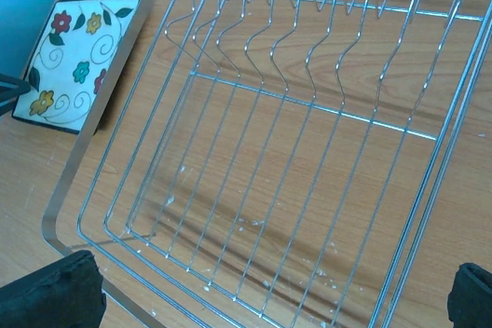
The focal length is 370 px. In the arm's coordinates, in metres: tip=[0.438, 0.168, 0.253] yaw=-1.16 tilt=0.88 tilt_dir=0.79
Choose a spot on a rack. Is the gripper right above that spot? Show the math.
Rack: pixel (243, 184)
Where the gripper would land: (399, 267)
Error right in the picture ~ -0.149 m
Error up in the picture ~ 0.084 m
Picture right, in the arm's axes = (cos(yaw), sin(yaw)) = (cos(-1.16), sin(-1.16)) = (0.399, -0.917)
Picture up, in the arm's axes = (-sin(yaw), cos(yaw)) = (0.917, 0.399)
Move = error right * picture right + error up * picture up = -0.149 * (0.399, -0.917) + 0.084 * (0.917, 0.399) = (0.018, 0.170) m
New position = tip + move = (0.438, 0.168) + (0.018, 0.170) = (0.456, 0.338) m
Length of the move = sqrt(0.018**2 + 0.170**2) = 0.171 m
Lined up (within 0.02 m)? 0.171 >= 0.02, so no
